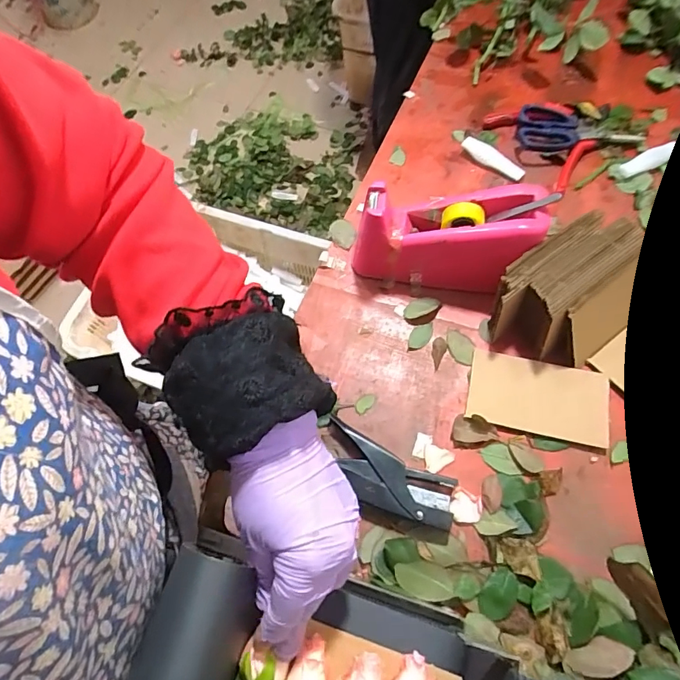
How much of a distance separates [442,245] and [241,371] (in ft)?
0.990

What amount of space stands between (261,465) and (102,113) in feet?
0.713

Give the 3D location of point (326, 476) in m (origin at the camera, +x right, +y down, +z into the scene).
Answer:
(-0.008, 0.085, 0.282)

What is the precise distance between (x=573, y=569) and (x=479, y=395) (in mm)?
174

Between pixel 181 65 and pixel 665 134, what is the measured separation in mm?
2049

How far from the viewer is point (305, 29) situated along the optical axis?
6.564ft

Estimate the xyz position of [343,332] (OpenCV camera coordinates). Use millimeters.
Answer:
(4, -9, 520)

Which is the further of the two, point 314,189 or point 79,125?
point 314,189

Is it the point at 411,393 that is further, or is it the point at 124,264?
the point at 411,393

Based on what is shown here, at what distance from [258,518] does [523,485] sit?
28.7 cm

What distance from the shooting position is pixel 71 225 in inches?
9.76

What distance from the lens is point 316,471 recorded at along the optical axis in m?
0.277

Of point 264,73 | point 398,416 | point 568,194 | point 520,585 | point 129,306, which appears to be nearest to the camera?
point 129,306

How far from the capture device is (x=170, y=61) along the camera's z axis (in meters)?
2.019

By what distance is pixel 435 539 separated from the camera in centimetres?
42.5

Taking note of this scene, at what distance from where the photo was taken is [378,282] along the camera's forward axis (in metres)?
0.549

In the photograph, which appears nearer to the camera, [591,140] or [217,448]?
[217,448]

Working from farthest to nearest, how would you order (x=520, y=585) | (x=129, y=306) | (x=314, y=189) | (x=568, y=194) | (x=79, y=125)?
(x=314, y=189)
(x=568, y=194)
(x=520, y=585)
(x=129, y=306)
(x=79, y=125)

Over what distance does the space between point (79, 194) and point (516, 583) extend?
0.440 meters

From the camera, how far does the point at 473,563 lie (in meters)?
0.407

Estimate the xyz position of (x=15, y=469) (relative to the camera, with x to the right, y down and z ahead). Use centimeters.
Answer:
(-11.1, 4.4, 15.5)

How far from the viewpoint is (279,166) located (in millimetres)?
1665

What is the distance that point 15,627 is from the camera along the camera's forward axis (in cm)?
15.9
